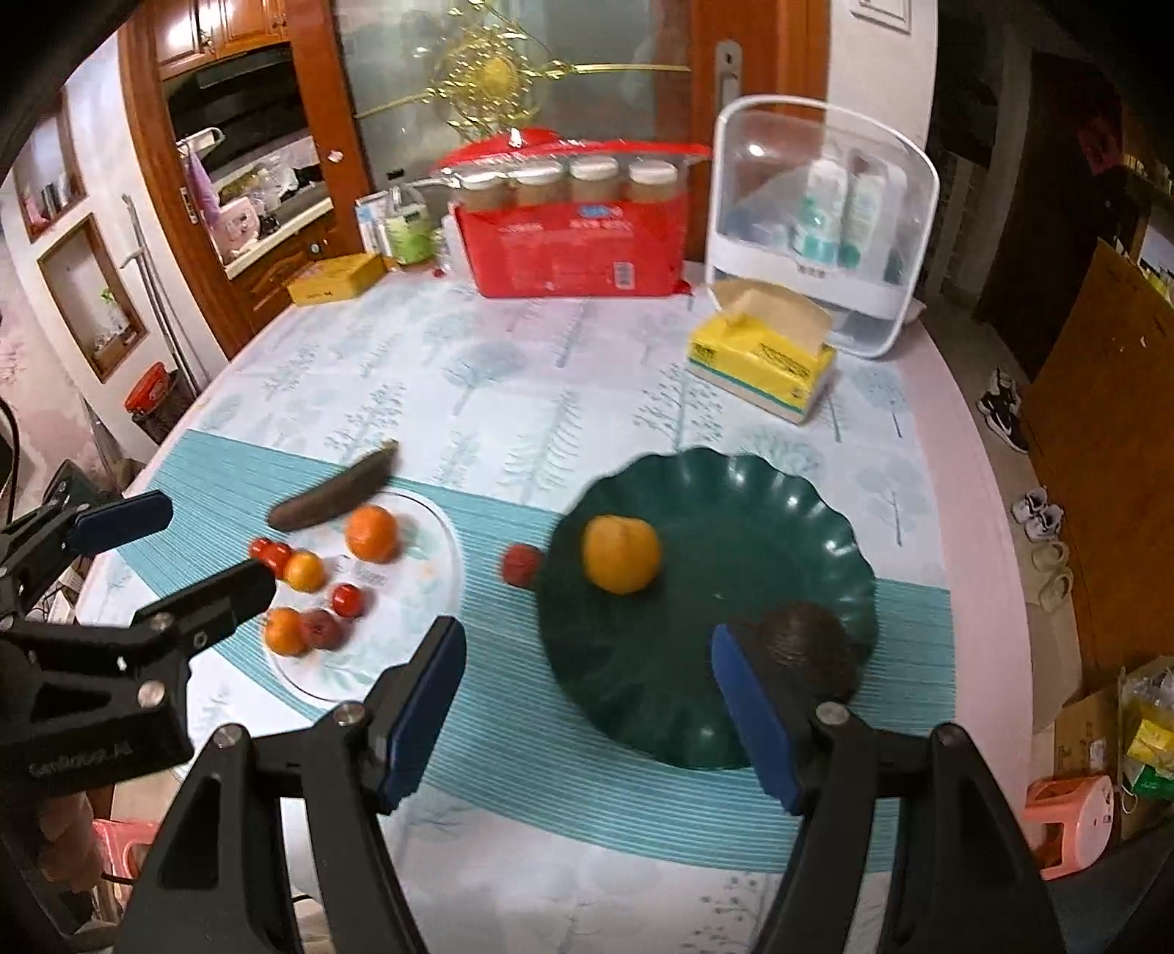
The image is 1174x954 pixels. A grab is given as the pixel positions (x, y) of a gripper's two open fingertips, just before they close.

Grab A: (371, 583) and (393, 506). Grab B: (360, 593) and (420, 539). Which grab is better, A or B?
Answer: A

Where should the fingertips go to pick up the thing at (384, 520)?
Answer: [[349, 568], [407, 516]]

